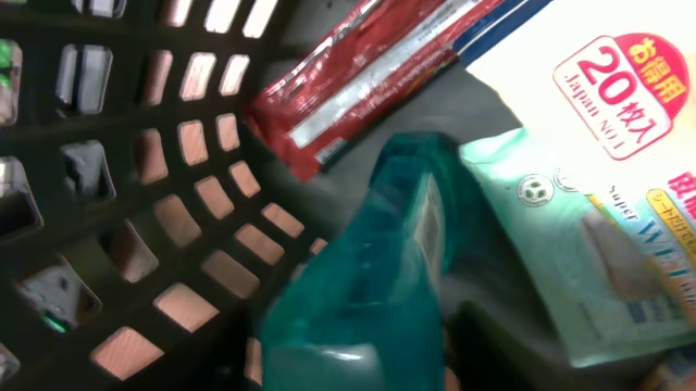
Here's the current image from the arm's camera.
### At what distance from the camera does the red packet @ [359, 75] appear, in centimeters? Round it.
approximately 16 centimeters

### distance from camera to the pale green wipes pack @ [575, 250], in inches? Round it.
approximately 6 inches

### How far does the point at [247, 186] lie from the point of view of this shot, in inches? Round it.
approximately 7 inches

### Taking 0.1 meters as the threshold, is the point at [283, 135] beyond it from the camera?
yes

